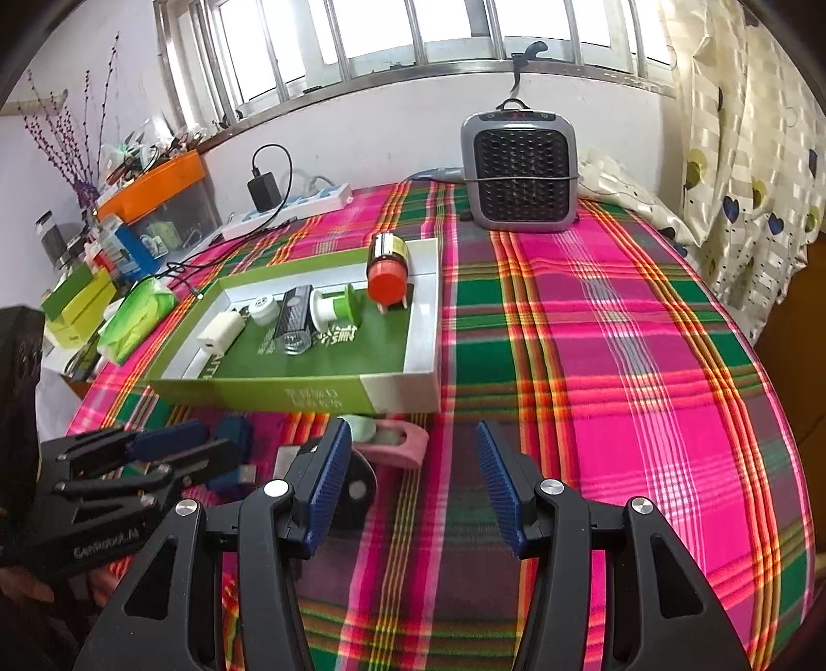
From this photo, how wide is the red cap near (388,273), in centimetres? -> About 2.6cm across.
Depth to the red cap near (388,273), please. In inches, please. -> Around 8.1in.
